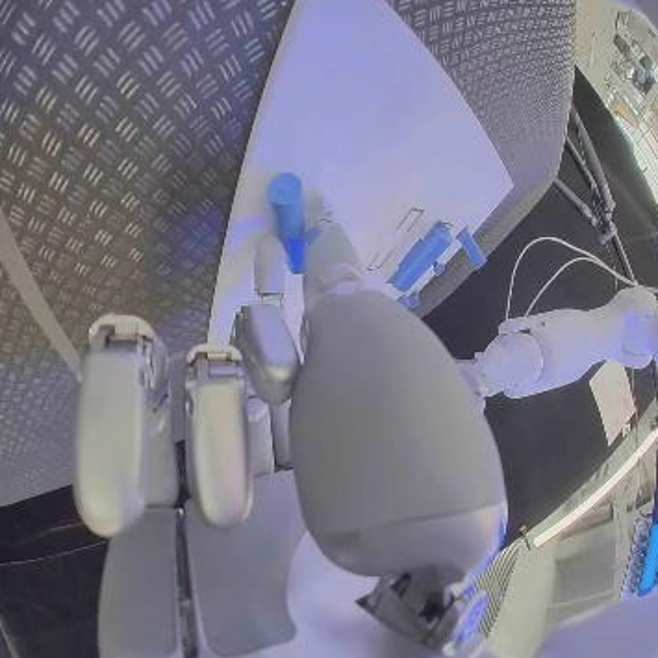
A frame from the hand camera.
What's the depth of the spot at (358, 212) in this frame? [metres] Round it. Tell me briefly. The depth is 0.15m.
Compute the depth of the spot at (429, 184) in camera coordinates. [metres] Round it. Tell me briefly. Looks like 0.17m.
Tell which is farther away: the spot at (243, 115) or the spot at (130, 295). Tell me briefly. The spot at (130, 295) is further away.
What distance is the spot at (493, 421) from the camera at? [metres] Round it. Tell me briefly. The spot at (493, 421) sits about 0.98m away.
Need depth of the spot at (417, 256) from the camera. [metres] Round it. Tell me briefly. 0.20m, roughly.
